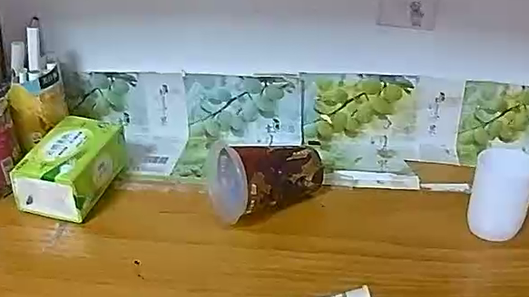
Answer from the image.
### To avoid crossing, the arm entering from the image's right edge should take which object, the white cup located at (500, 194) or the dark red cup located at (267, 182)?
The white cup.

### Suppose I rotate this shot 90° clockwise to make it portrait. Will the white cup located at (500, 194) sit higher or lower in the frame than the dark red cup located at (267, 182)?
Lower.

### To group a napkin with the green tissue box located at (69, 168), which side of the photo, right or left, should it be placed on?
Left.

